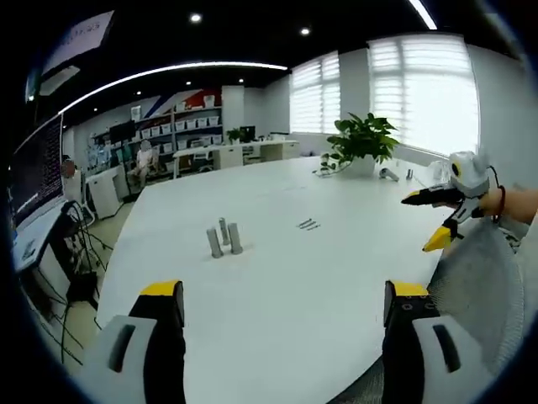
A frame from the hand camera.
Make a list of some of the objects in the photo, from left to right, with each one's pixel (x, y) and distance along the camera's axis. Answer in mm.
1. white storage bin: [166, 128], 3895 mm
2. white storage bin: [180, 125], 4067 mm
3. white storage bin: [202, 122], 4373 mm
4. white storage bin: [209, 100], 4272 mm
5. white storage bin: [213, 120], 4518 mm
6. white storage bin: [217, 139], 4782 mm
7. white desk: [225, 156], 2899 mm
8. green potted plant: [234, 135], 3297 mm
9. gray metal cylinder: [236, 248], 349 mm
10. white desk: [296, 316], 217 mm
11. white window blind: [314, 90], 3227 mm
12. green potted plant: [360, 144], 823 mm

